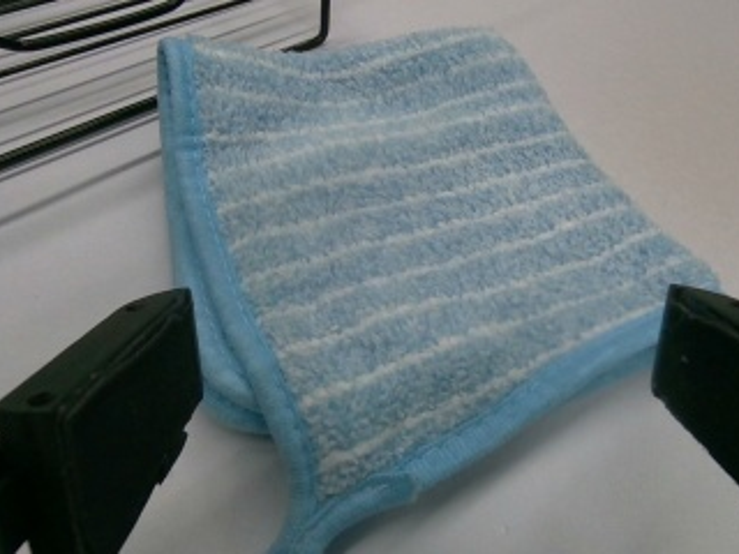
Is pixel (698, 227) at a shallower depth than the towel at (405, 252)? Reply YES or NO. NO.
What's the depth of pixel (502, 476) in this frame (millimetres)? The camera is 136 millimetres from pixel (502, 476).
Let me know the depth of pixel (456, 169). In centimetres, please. Pixel (456, 169) sits about 17.4 centimetres away.
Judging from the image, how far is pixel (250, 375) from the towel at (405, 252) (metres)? They're about 0.058 metres apart.
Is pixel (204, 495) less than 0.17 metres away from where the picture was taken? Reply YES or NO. YES.
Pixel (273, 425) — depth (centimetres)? It's roughly 12.1 centimetres from the lens.
